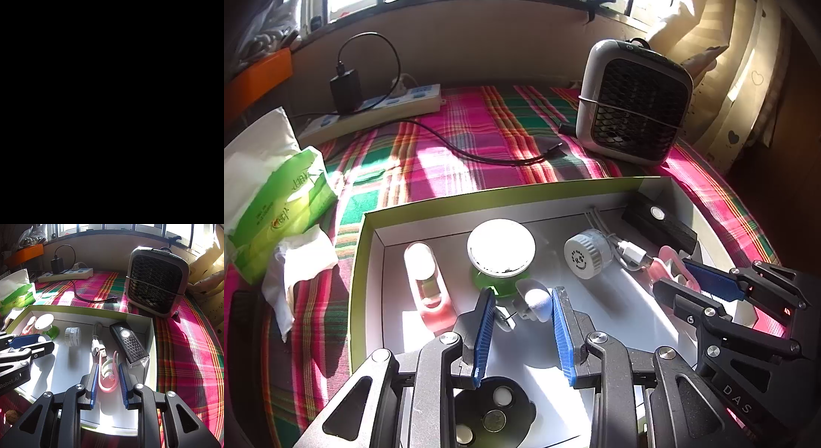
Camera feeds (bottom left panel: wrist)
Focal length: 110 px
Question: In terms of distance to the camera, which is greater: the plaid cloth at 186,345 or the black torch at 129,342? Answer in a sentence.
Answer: From the camera's viewpoint, the farther of the plaid cloth at 186,345 and the black torch at 129,342 is the plaid cloth.

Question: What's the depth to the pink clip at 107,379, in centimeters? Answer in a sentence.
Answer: The pink clip at 107,379 is at a depth of 10.7 cm.

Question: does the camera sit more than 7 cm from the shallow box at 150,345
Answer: Yes

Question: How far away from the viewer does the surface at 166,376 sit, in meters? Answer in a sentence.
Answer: The surface at 166,376 appears at a camera distance of 0.126 m.

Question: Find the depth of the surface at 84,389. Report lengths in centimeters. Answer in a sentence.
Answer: The camera sees the surface at 84,389 at a depth of 7.5 cm.

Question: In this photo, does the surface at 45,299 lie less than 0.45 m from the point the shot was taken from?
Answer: Yes

